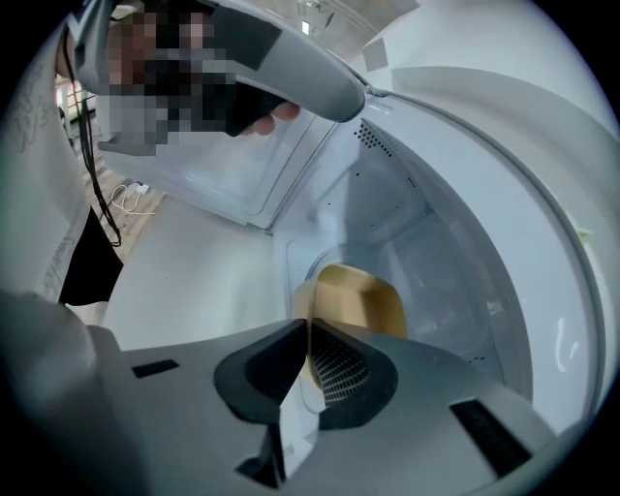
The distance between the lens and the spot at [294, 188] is 0.183m.
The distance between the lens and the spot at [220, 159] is 0.152m.
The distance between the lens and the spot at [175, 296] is 0.132m.
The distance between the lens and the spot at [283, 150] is 0.144m.
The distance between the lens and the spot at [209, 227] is 0.202m.
